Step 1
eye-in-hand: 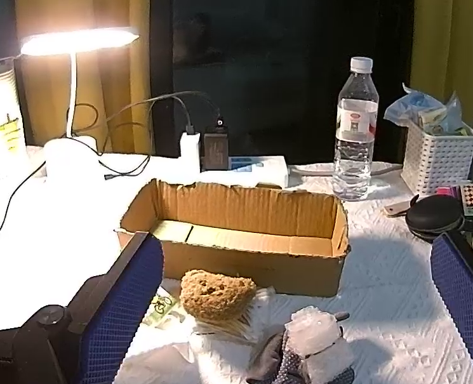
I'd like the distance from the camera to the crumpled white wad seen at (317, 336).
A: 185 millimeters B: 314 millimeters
B
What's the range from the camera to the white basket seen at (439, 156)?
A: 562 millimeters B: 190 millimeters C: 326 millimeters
A
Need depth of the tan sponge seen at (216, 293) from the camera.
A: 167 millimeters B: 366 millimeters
B
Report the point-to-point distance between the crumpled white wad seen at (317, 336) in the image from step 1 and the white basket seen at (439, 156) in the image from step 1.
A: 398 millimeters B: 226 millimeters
A
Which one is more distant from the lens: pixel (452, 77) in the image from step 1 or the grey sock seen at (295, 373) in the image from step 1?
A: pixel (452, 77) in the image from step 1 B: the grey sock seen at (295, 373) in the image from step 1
A
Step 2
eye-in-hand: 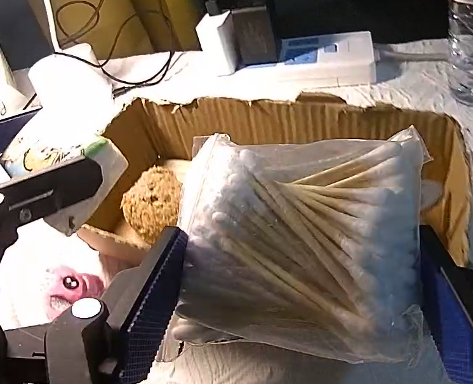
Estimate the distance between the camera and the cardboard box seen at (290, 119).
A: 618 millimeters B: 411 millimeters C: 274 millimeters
C
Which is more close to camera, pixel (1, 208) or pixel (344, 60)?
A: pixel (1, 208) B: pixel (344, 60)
A
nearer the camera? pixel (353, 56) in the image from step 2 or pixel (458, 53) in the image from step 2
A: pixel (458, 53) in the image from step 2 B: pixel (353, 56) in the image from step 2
A
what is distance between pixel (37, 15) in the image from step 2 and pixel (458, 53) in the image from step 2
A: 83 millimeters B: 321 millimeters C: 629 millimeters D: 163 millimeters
C
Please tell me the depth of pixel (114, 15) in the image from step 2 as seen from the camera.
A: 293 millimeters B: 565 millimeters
B
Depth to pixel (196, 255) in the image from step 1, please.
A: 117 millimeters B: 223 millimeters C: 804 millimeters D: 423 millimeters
D
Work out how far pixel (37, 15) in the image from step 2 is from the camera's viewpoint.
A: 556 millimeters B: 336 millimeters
A
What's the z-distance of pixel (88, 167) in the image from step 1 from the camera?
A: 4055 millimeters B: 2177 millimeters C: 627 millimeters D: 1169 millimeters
C
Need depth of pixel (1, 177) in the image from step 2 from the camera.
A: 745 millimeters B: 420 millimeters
B
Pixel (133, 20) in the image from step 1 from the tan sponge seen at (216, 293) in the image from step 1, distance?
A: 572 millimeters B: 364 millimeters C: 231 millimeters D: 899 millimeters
A
